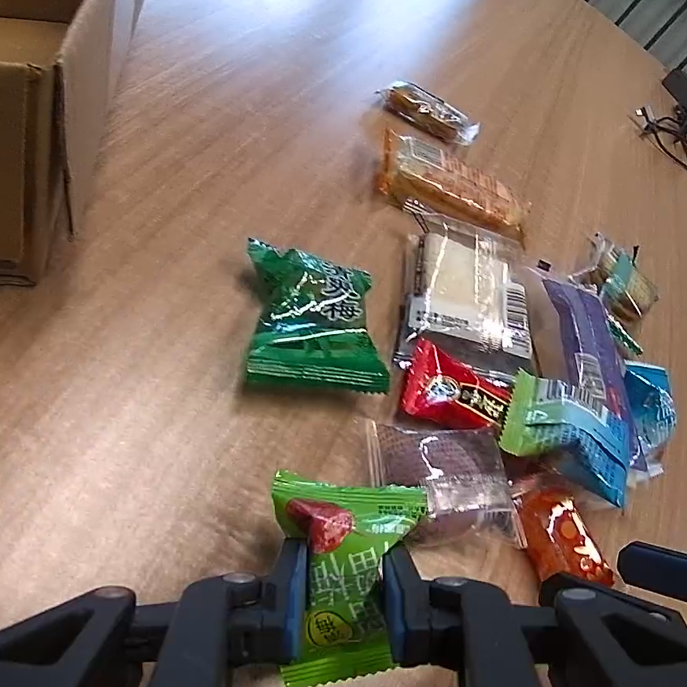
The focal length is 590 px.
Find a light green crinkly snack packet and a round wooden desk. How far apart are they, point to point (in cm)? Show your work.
Light green crinkly snack packet: pixel (343, 582), depth ≈ 14.6 cm
Round wooden desk: pixel (37, 401), depth ≈ 18.1 cm
Gap across the image ≈ 11.5 cm
Depth gap = 18.1 − 14.6 = 3.5 cm
Straight-line distance = √(gap across the image² + depth gap²) = √(11.5² + 3.5²) = 12.0 cm
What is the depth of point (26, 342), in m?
0.188
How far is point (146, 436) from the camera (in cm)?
19.3
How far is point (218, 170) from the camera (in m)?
0.260
